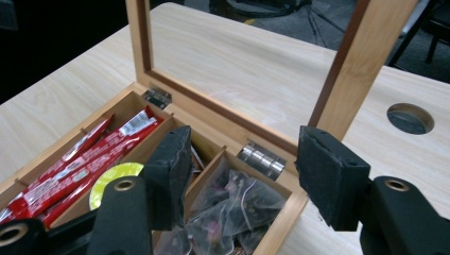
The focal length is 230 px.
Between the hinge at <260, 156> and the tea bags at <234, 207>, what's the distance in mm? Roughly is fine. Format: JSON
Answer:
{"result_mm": 47}
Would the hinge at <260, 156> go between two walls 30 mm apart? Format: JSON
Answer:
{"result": true}
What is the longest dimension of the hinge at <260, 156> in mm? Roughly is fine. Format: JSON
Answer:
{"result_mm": 38}
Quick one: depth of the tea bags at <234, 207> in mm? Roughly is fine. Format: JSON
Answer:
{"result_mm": 181}
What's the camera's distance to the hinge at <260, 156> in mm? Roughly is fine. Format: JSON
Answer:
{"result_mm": 196}
